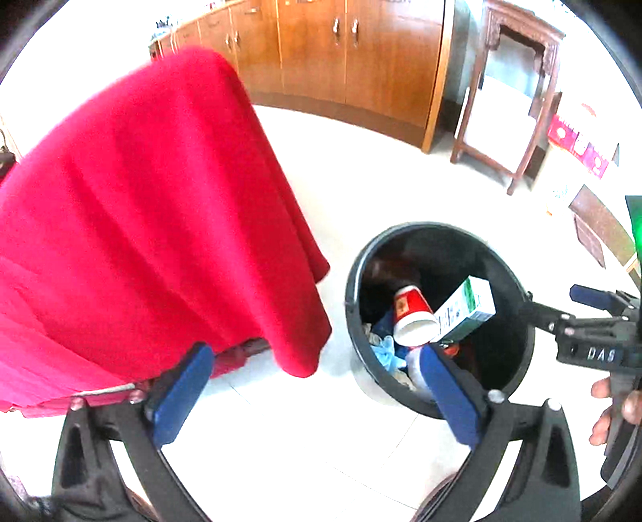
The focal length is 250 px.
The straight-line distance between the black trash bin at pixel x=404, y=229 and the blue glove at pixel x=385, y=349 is six inches.
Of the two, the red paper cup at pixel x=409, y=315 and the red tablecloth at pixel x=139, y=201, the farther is the red paper cup.
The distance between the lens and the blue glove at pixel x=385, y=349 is twelve inches.
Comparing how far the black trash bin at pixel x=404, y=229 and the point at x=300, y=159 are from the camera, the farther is the point at x=300, y=159.
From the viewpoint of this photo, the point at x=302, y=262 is nine inches away.
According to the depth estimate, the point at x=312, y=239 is ten inches from the camera.
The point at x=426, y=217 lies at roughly twenty-five inches from the camera.
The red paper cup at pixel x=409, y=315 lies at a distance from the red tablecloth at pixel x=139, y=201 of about fourteen inches.
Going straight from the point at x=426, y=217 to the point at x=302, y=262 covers twenty-one inches.
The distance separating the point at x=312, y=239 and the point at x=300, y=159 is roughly twenty-six inches.
